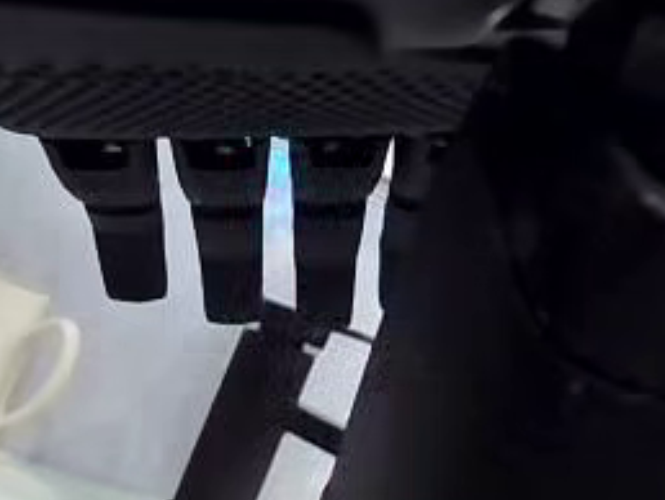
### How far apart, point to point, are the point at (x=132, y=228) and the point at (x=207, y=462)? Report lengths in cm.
42.1cm

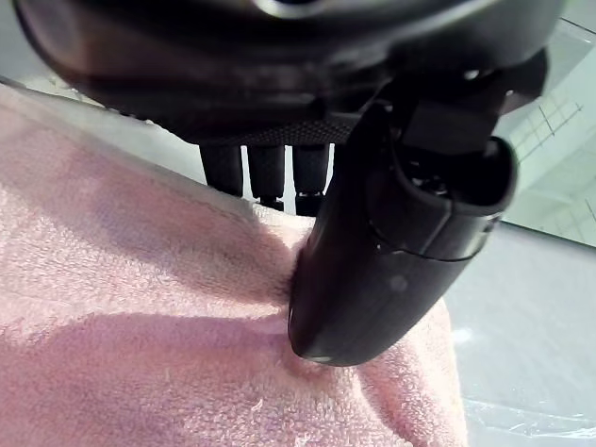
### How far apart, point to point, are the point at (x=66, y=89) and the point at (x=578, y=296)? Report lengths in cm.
49.3cm

